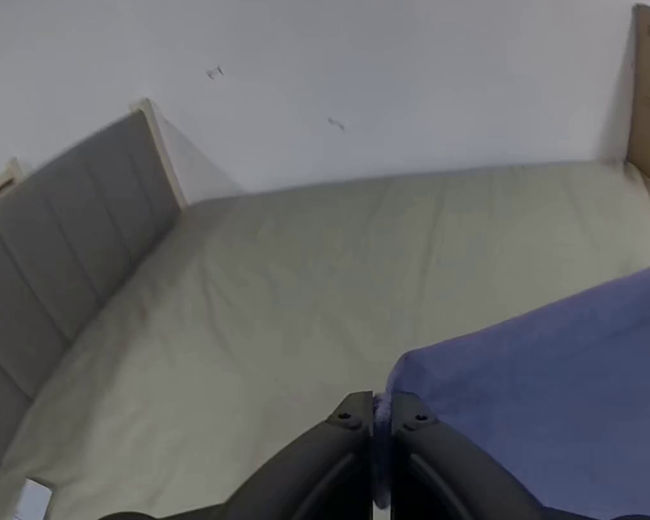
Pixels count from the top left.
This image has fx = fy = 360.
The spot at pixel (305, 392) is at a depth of 0.504m.
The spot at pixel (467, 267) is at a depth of 0.635m.
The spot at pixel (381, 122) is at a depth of 0.985m.
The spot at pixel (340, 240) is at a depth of 0.810m.
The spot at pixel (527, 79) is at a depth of 0.824m.
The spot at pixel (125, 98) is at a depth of 1.058m.
